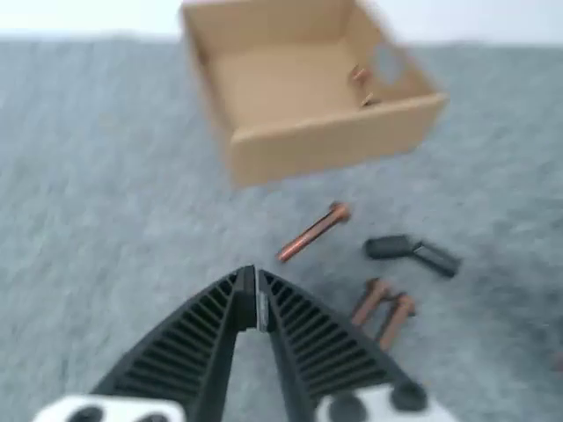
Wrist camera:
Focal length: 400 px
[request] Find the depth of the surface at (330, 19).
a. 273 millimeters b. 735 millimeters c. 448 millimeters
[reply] c.
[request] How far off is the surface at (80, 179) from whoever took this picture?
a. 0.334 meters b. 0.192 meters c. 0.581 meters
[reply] a.
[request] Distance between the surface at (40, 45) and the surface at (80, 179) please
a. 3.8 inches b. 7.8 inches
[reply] b.
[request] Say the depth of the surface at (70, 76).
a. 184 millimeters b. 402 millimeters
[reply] b.
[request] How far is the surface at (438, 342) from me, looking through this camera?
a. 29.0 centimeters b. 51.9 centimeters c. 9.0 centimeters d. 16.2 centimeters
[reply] a.
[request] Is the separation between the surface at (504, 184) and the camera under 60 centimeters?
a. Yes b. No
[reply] a.
